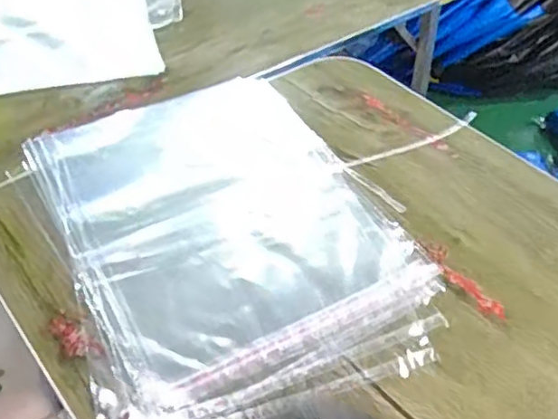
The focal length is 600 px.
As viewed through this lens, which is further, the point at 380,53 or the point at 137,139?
the point at 380,53

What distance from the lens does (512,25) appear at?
4.857 feet

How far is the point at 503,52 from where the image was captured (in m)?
1.574

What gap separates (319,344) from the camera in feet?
1.800

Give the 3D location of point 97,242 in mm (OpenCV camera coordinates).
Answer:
(-191, 35, 647)

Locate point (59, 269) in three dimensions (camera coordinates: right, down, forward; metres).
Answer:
(-0.219, 0.060, 0.615)

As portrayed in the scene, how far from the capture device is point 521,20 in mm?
1473

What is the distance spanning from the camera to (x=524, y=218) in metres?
0.666

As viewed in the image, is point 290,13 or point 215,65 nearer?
point 215,65

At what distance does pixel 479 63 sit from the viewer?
5.171 ft

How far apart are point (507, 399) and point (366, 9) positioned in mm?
771

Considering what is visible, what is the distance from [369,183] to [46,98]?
46.7 centimetres

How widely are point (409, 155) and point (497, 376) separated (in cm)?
32.5

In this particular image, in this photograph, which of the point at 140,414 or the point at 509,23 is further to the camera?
the point at 509,23

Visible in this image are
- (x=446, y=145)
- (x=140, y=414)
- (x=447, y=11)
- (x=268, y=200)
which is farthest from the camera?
(x=447, y=11)

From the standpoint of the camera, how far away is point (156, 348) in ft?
1.797

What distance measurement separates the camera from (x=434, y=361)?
533 millimetres

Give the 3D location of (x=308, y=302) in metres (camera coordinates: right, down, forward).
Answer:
(0.030, 0.092, 0.585)

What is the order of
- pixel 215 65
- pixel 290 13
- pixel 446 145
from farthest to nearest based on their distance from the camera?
1. pixel 290 13
2. pixel 215 65
3. pixel 446 145

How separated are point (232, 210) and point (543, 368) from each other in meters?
0.358

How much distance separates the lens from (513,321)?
56.6 cm

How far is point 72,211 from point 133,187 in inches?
2.82

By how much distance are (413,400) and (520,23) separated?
1263 mm
